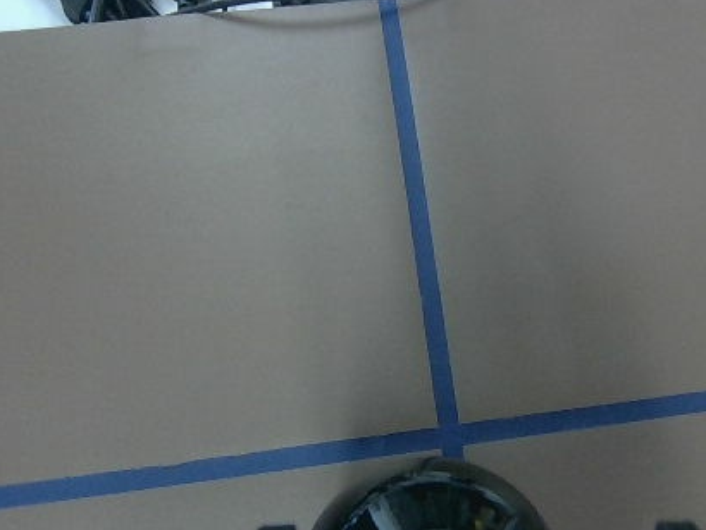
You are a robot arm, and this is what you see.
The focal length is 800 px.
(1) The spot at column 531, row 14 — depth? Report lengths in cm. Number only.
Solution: 43.5
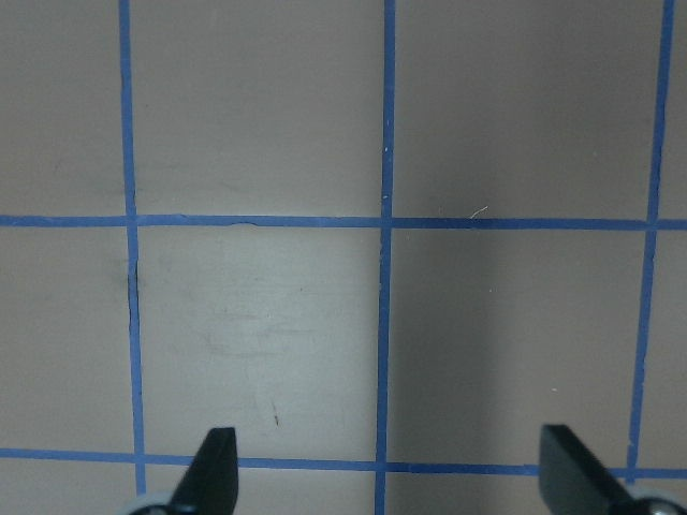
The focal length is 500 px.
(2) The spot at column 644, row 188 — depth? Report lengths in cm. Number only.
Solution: 44.8
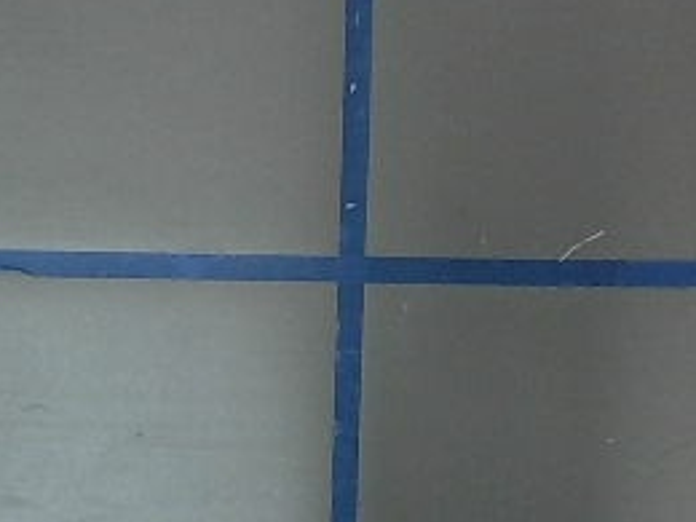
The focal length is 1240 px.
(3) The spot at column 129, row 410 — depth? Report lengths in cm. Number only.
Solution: 46.5
